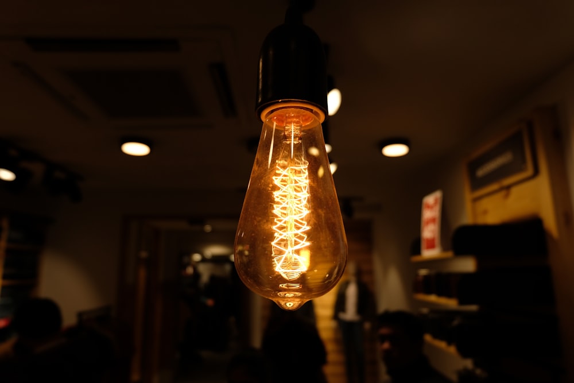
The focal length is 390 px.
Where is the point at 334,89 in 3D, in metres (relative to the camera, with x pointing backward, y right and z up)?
(-1.59, 0.19, 0.41)

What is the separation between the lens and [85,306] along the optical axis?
422 centimetres

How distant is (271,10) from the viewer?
1.30 metres

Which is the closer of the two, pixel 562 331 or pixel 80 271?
pixel 562 331

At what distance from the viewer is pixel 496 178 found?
6.77 feet

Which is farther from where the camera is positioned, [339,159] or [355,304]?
[355,304]

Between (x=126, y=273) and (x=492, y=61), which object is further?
(x=126, y=273)

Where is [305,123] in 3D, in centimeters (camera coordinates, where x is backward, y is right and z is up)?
(-49, 2, 8)

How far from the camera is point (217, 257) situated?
8398 millimetres

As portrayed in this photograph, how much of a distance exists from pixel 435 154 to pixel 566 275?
1.52 meters

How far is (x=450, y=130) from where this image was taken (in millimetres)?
2510

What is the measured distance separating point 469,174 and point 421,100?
619 mm

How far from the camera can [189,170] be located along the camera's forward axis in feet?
11.5

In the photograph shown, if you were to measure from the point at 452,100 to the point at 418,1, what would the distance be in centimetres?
90

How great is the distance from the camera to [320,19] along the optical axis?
1345mm

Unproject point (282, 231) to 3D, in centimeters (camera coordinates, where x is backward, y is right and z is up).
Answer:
(-43, -1, -4)

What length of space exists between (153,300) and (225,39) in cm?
465

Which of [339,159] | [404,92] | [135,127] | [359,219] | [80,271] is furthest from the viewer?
[359,219]

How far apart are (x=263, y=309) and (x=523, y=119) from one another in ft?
14.4

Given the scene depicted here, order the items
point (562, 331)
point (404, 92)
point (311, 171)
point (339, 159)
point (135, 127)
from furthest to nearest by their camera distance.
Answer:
point (339, 159) > point (135, 127) > point (404, 92) > point (562, 331) > point (311, 171)

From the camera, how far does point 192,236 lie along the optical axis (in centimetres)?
793

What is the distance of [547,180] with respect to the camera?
5.61 ft

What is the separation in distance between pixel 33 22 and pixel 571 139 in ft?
7.05
